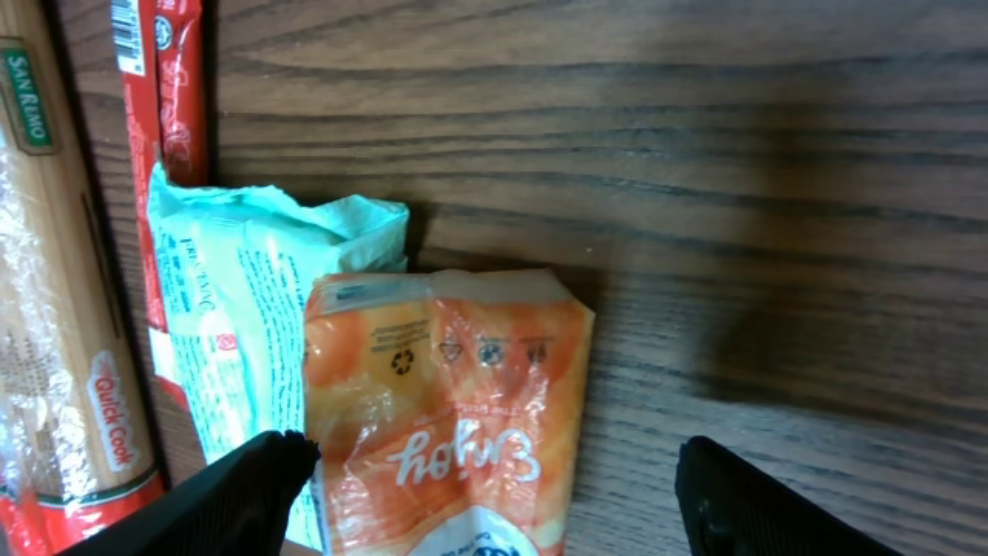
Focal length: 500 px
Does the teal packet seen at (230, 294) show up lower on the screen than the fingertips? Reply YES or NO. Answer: NO.
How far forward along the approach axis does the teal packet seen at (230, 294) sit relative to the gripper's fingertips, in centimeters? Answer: It's 3.8 cm.
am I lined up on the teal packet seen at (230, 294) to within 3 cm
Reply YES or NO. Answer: NO
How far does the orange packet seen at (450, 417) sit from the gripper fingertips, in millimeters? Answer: The gap is 11 mm.
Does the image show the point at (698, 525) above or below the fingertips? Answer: The point at (698, 525) appears below the fingertips in the image.
